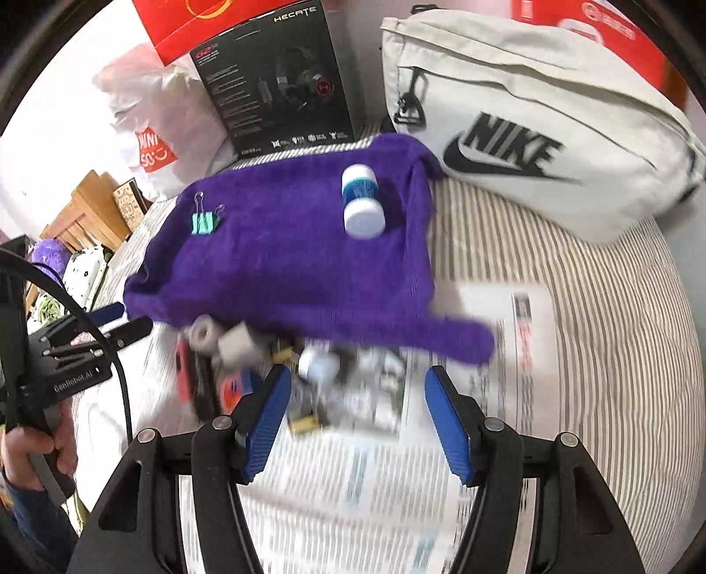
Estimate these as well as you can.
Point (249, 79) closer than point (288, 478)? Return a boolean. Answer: false
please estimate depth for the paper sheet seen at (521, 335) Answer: From the viewpoint of this photo, the paper sheet seen at (521, 335) is 6.8 in away.
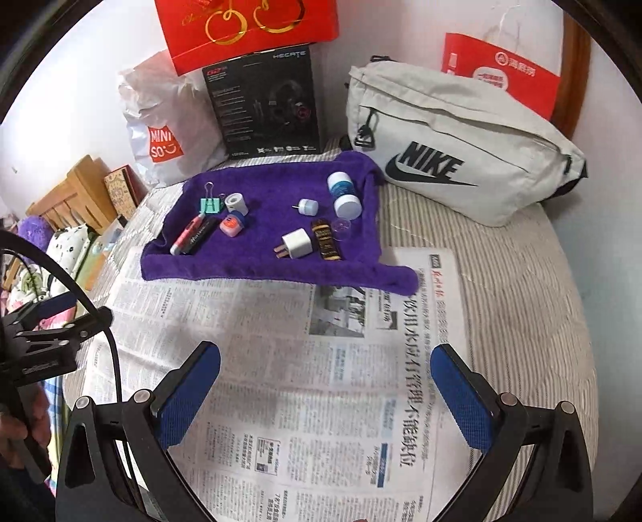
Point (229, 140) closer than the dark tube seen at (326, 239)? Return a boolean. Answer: false
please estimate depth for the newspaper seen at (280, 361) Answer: From the viewpoint of this photo, the newspaper seen at (280, 361) is 9.7 in away.
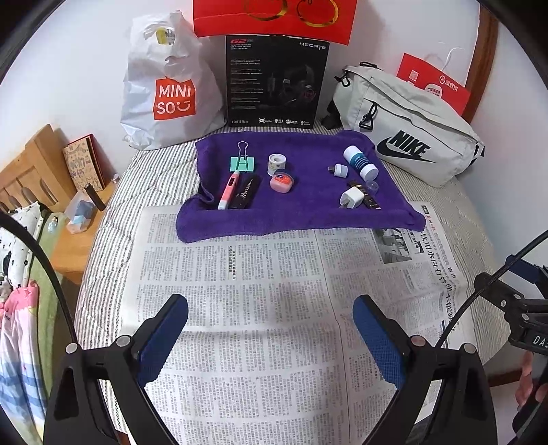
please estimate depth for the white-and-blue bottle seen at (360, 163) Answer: From the viewpoint of this photo, the white-and-blue bottle seen at (360, 163) is 14.3 in away.
